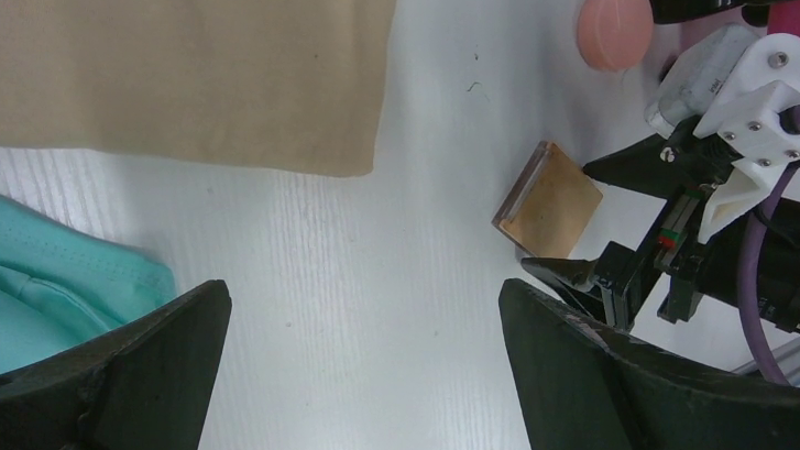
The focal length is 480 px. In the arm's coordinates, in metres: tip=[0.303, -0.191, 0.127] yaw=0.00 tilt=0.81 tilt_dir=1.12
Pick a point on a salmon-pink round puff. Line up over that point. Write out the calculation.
Salmon-pink round puff: at (616, 18)
Spot straight below the gripper: (274, 231)
Error right in the image ≈ 0.226 m
Error up in the image ≈ 0.126 m
Image right, in the arm's axes = (cos(yaw), sin(yaw)) = (cos(0.00), sin(0.00)) = (1.000, 0.000)
Image up, in the arm's axes = (-sin(yaw), cos(yaw)) = (0.000, 1.000)
Move = error right * image right + error up * image up = 0.226 * (1.000, 0.000) + 0.126 * (0.000, 1.000) = (0.226, 0.126) m
Goal = tip + move = (0.303, -0.191) + (0.226, 0.126) = (0.529, -0.065) m
Distance to move = sqrt(0.226^2 + 0.126^2) = 0.259 m
Lined up already (within 0.02 m)? 0.259 >= 0.02, so no
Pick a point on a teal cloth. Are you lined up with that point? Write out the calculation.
Teal cloth: at (13, 287)
Spot straight below the gripper: (274, 231)
Error right in the image ≈ -0.115 m
Error up in the image ≈ -0.015 m
Image right, in the arm's axes = (cos(yaw), sin(yaw)) = (cos(0.00), sin(0.00)) = (1.000, 0.000)
Image up, in the arm's axes = (-sin(yaw), cos(yaw)) = (0.000, 1.000)
Move = error right * image right + error up * image up = -0.115 * (1.000, 0.000) + (-0.015) * (0.000, 1.000) = (-0.115, -0.015) m
Goal = tip + move = (0.303, -0.191) + (-0.115, -0.015) = (0.188, -0.206) m
Distance to move = sqrt((-0.115)^2 + (-0.015)^2) = 0.116 m
Lined up (within 0.02 m)? 0.116 >= 0.02, so no
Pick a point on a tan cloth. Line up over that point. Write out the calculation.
Tan cloth: at (192, 62)
Spot straight below the gripper: (274, 231)
Error right in the image ≈ -0.038 m
Error up in the image ≈ 0.081 m
Image right, in the arm's axes = (cos(yaw), sin(yaw)) = (cos(0.00), sin(0.00)) = (1.000, 0.000)
Image up, in the arm's axes = (-sin(yaw), cos(yaw)) = (0.000, 1.000)
Move = error right * image right + error up * image up = -0.038 * (1.000, 0.000) + 0.081 * (0.000, 1.000) = (-0.038, 0.081) m
Goal = tip + move = (0.303, -0.191) + (-0.038, 0.081) = (0.265, -0.110) m
Distance to move = sqrt((-0.038)^2 + 0.081^2) = 0.089 m
Lined up already (within 0.02 m)? 0.089 >= 0.02, so no
